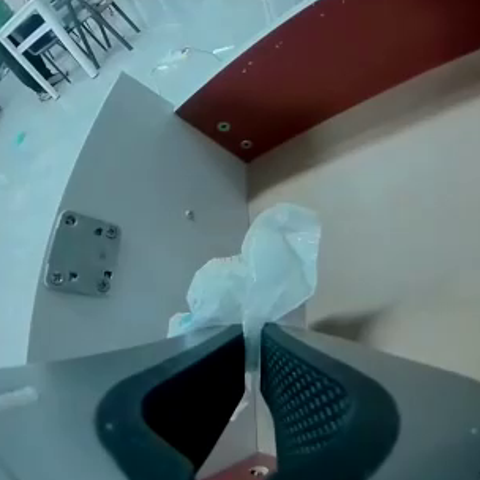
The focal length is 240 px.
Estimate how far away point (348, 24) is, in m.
0.127
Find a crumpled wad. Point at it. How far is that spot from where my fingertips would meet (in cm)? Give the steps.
Where the fingertips would meet: at (243, 320), depth ~ 10.7 cm
Crumpled wad: at (262, 262), depth ~ 10.6 cm
Forward = object depth - fingertip depth = 10.6 - 10.7 = -0.1 cm
Right of the fingertips ~ 0.9 cm
Down from the fingertips ~ -2.8 cm
Distance = sqrt(forward**2 + right**2 + down**2) = sqrt((-0.1)**2 + 0.9**2 + (-2.8)**2) = 2.9 cm
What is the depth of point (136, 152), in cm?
15.3
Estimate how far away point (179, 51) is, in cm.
131.2
